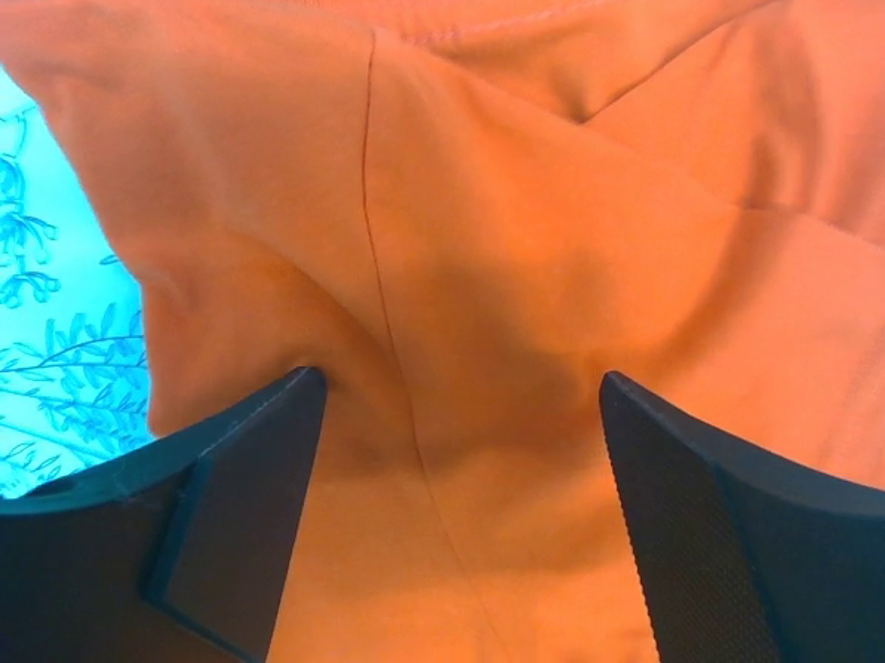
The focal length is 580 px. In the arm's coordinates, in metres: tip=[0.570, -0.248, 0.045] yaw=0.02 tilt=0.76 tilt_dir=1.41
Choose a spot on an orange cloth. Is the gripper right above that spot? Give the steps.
Orange cloth: at (463, 181)
Spot straight below the gripper: (453, 377)
Offset right in the picture ≈ 0.001 m
Offset up in the picture ≈ 0.050 m
Picture right, in the arm's axes = (cos(yaw), sin(yaw)) = (cos(0.02), sin(0.02)) = (1.000, 0.020)
Picture up, in the arm's axes = (-sin(yaw), cos(yaw)) = (-0.020, 1.000)
Move = offset right × picture right + offset up × picture up = 0.001 × (1.000, 0.020) + 0.050 × (-0.020, 1.000) = (0.000, 0.050) m
Target = tip + move = (0.570, -0.248) + (0.000, 0.050) = (0.570, -0.198) m
Length of the move = √(0.000² + 0.050²) = 0.050 m
Lined up (within 0.02 m)? 0.050 ≥ 0.02, so no
